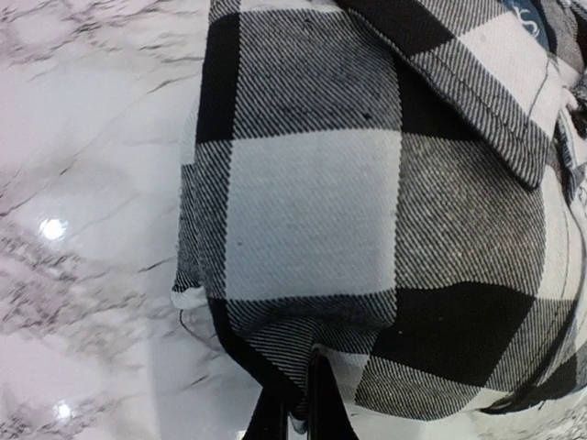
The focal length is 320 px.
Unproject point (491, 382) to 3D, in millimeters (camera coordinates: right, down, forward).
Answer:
(54, 44, 64)

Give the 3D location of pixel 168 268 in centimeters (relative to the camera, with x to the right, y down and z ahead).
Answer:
(-4.1, 1.8, 10.4)

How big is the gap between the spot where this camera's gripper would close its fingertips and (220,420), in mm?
35

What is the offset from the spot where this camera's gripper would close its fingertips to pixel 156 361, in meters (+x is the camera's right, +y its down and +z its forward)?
(-0.048, 0.001, 0.007)

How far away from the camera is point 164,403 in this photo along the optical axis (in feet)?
0.324

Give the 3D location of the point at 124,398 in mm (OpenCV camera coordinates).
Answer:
(-63, 70, 98)

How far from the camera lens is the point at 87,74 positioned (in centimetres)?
10.8

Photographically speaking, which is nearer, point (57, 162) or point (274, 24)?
point (274, 24)

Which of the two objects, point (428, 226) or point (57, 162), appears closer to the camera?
point (428, 226)

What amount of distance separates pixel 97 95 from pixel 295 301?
113 mm

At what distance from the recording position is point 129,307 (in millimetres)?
101

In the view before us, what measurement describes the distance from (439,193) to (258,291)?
42 millimetres

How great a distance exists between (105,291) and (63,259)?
2.3 cm

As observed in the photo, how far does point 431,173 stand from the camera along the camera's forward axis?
6.1cm

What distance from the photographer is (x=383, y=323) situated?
0.063 metres

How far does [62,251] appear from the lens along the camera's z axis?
3.99 inches

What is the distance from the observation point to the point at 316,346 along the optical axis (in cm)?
8.0

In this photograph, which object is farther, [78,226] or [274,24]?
[78,226]

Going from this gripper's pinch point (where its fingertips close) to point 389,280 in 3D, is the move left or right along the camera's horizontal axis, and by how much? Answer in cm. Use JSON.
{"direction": "right", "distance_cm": 1.9}

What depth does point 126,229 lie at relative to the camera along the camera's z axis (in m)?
0.104

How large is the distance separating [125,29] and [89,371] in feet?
0.475

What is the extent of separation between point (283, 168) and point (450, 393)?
71mm

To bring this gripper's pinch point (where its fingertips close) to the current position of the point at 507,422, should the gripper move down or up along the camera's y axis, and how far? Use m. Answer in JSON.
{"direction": "down", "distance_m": 0.049}

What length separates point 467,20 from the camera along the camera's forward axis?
56 millimetres
